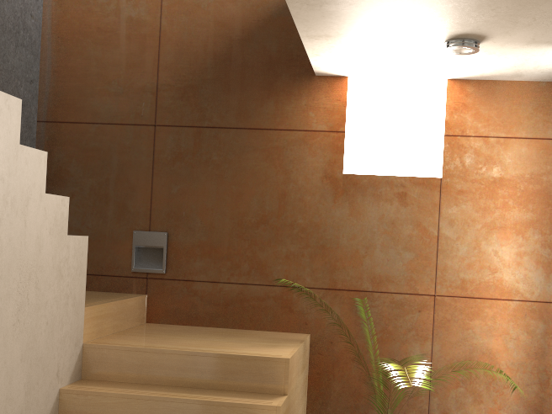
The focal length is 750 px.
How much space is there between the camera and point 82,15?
16.1ft

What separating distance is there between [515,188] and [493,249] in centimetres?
39

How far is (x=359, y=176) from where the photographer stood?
4584mm

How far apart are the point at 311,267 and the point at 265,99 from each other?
1.08m

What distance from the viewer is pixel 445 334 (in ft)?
14.6

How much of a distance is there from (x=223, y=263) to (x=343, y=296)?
0.78 metres

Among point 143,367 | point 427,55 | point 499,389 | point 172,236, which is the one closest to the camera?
point 143,367

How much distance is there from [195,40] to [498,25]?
2.05 m

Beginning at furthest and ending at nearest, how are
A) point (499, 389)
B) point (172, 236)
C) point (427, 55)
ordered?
point (172, 236) → point (499, 389) → point (427, 55)

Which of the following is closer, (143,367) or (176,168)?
(143,367)

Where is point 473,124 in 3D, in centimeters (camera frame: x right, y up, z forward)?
(119, 49, 450)

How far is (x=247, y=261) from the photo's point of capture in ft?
15.3

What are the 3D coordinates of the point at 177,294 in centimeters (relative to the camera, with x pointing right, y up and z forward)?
(-62, -56, 471)

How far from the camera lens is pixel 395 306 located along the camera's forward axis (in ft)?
14.8

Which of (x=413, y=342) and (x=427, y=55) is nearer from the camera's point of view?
(x=427, y=55)

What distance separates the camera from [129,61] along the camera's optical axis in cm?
484

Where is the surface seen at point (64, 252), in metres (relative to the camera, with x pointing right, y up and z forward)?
(-0.99, -0.21, 3.49)

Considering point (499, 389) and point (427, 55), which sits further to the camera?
point (499, 389)

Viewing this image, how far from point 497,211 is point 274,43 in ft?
5.63

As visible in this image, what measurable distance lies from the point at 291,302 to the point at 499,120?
5.49 ft

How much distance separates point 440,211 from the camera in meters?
4.50

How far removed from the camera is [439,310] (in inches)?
176

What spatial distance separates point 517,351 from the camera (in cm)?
439
